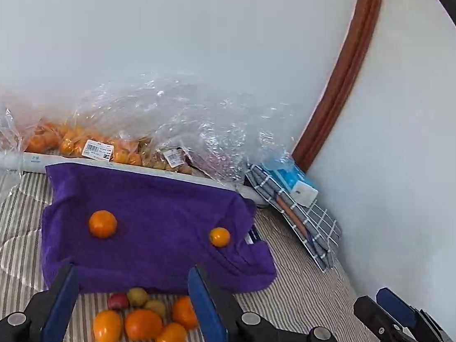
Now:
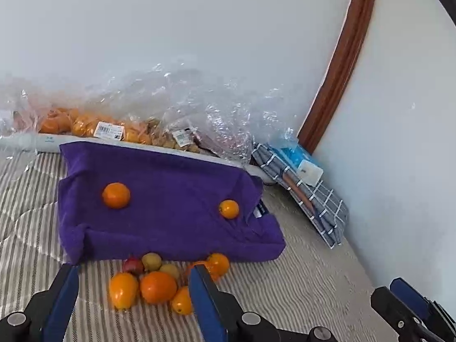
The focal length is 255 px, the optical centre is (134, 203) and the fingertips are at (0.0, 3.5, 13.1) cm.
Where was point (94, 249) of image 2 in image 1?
[79, 282]
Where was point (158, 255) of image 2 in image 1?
[144, 290]
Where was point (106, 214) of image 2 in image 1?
[91, 245]
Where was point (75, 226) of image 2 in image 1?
[59, 261]
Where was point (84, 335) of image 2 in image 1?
out of view
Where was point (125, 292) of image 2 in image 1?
[109, 330]
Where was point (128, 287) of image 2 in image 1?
[112, 326]
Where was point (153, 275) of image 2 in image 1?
[138, 312]
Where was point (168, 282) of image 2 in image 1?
[153, 319]
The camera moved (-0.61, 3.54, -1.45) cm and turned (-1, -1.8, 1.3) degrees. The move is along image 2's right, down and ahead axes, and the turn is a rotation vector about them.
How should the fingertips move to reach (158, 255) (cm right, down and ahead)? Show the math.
In image 1: (144, 290)
Lens distortion: too large to triangulate
Depth ≈ 31.5 cm
Right of the camera = (x − centre x) × depth ÷ focal length = (158 − 134) × 31.5 ÷ 255 = 3.0 cm
Down from the camera = (y − centre y) × depth ÷ focal length = (255 − 203) × 31.5 ÷ 255 = 6.4 cm
From the fingertips = (right, down, depth) − fingertips = (3.0, 6.4, 31.5) − (0.0, 3.5, 13.1) = (3.0, 2.9, 18.4) cm
Would closing now pinch that exact spot? no
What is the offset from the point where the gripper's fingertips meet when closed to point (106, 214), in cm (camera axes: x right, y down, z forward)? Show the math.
In image 1: (91, 245)
Lens distortion: small
Corrected for the turn = (91, 245) rotated by (1, 1.8, -1.3) degrees = (100, 241)
Shift in y = 241 − 214 = 27 px
Pixels from centre = 241 − 203 = 38 px
Depth = (focal length × move down − pixels from centre × move ahead) ÷ shift = (255 × 3.54 − 38 × (-1.45)) ÷ 27 = (902.7 − (-55.1)) ÷ 27 = 957.8 ÷ 27 = 35.5 cm
Right of the camera = (x − centre x) × depth ÷ focal length = (106 − 134) × 35.5 ÷ 255 = -3.9 cm
Down from the camera = (y − centre y) × depth ÷ focal length = (214 − 203) × 35.5 ÷ 255 = 1.5 cm
From the fingertips = (right, down, depth) − fingertips = (-3.9, 1.5, 35.5) − (0.0, 3.5, 13.1) = (-3.9, -2.0, 22.4) cm
Would closing now pinch that exact spot? no
